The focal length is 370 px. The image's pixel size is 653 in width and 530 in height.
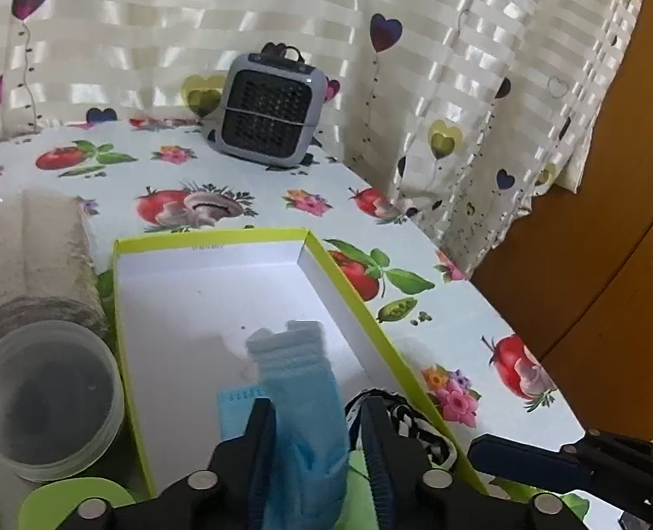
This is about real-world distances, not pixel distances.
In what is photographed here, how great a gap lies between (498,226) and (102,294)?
2.883ft

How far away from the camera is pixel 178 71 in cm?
43.8

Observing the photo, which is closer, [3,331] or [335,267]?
[3,331]

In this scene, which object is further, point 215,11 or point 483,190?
point 483,190

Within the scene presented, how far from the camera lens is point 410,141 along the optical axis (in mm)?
555

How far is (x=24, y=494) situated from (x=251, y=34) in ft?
1.829

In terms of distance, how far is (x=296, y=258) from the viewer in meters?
0.303

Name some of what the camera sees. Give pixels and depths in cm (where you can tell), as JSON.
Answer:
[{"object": "beige roll", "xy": [27, 271], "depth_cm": 13.6}, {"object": "green lid", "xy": [49, 510], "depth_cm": 7.3}, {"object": "blue face mask", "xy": [301, 445], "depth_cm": 9.9}, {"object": "grey heater", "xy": [270, 111], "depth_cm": 40.3}, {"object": "clear round tub", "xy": [49, 403]}]

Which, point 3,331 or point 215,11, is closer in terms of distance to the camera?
point 3,331

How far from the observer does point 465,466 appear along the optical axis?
0.168m

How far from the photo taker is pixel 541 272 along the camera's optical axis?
87.2 centimetres

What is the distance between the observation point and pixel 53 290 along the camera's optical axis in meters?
0.139

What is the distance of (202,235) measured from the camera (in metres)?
0.251

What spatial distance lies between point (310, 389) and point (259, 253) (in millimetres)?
186

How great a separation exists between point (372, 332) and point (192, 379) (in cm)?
11.5

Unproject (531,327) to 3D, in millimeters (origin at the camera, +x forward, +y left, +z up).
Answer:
(907, -568, -158)

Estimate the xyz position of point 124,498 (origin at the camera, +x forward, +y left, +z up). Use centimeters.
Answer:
(8.8, 6.5, -7.3)

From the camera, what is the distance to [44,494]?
0.076 metres
